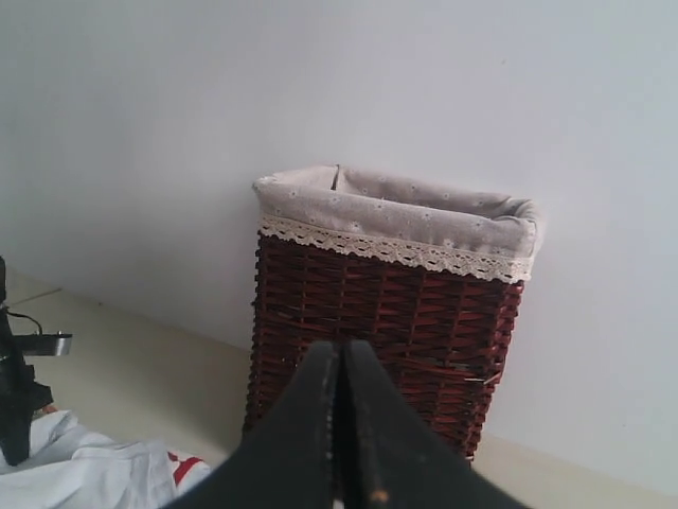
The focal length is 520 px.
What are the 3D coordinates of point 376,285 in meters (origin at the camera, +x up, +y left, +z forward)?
(-0.053, -0.041, 0.540)

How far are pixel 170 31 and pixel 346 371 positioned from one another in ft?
2.852

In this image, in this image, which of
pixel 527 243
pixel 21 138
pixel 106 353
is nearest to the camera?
pixel 527 243

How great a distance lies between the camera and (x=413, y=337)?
0.538 metres

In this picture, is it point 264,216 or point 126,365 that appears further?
point 126,365

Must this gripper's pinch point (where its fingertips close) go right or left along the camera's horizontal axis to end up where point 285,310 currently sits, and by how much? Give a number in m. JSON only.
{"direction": "left", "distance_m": 0.059}

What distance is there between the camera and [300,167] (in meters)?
0.810

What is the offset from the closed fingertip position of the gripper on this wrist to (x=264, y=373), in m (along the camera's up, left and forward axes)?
(-0.135, 0.087, 0.508)

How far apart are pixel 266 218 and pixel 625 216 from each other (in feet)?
1.431

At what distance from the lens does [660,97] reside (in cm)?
60.4

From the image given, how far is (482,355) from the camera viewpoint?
20.57 inches

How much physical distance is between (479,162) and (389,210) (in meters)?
0.249

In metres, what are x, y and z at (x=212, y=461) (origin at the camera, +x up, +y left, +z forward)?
(-0.285, 0.157, 0.660)

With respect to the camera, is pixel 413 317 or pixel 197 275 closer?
pixel 413 317

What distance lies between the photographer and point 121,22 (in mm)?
880

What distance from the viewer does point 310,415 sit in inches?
3.31

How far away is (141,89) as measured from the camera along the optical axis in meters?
0.897

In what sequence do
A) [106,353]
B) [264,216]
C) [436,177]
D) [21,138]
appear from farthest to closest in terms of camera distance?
1. [21,138]
2. [106,353]
3. [436,177]
4. [264,216]

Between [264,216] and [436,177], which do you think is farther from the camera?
[436,177]

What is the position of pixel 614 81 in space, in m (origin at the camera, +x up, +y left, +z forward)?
(0.180, -0.326, 0.619)

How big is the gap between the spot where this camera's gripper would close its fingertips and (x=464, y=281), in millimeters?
406

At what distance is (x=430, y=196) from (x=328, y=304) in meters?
0.243

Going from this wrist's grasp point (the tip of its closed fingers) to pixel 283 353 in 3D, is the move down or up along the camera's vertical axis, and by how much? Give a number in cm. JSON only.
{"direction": "down", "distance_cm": 10.7}

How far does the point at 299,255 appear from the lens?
0.570 metres

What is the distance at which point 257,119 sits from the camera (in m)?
0.822

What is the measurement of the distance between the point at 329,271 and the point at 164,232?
0.502 meters

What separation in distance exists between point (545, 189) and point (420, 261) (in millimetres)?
262
